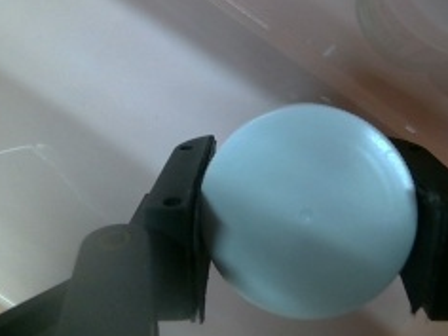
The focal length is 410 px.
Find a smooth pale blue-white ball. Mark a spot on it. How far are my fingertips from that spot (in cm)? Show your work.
Where the fingertips would meet: at (291, 167), depth ≈ 11.2 cm
Smooth pale blue-white ball: at (308, 215), depth ≈ 7.8 cm
Forward = object depth - fingertip depth = 7.8 - 11.2 = -3.4 cm
Right of the fingertips ≈ 0.0 cm
Down from the fingertips ≈ 0.7 cm
Total distance = sqrt(forward^2 + right^2 + down^2) = sqrt((-3.4)^2 + 0.0^2 + 0.7^2) = 3.5 cm
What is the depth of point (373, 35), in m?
0.141
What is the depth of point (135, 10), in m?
0.143
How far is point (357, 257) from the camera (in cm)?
7.7
